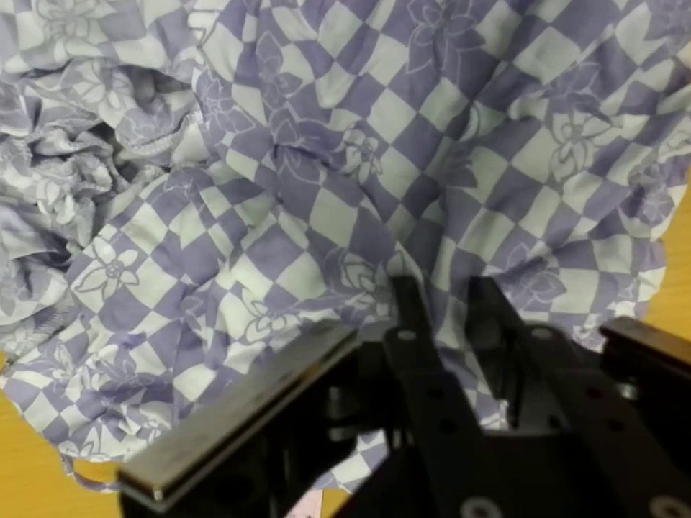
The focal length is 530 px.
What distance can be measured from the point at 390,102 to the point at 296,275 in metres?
0.076

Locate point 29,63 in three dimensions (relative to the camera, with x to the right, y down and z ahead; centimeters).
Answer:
(-11.8, -7.3, 20.1)

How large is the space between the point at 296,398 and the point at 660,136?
155 millimetres

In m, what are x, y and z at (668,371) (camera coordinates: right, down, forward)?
(0.068, 0.024, 0.109)

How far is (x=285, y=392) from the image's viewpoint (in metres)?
0.104

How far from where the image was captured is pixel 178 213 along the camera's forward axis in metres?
0.215

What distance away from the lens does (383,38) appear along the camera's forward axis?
198 mm

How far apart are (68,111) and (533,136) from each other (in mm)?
178

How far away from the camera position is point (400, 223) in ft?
0.678

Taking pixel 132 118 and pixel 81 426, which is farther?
pixel 81 426

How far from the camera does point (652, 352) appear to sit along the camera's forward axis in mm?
114

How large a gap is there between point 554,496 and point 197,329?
165 mm

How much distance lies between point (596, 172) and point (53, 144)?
20.7 centimetres

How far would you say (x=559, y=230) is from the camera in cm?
17.3

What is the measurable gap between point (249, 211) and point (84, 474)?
0.189 metres

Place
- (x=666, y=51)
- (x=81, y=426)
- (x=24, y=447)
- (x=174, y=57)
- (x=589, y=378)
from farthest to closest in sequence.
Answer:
(x=24, y=447) > (x=81, y=426) > (x=174, y=57) > (x=666, y=51) > (x=589, y=378)

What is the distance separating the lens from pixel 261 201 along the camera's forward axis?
0.216 meters

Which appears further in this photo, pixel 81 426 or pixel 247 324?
pixel 81 426

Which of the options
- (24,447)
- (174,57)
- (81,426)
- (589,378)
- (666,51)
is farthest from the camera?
(24,447)

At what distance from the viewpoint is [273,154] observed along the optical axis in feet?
0.705

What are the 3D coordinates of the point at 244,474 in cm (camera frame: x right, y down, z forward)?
(-1.7, 3.5, 8.7)

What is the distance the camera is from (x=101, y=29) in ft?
0.642
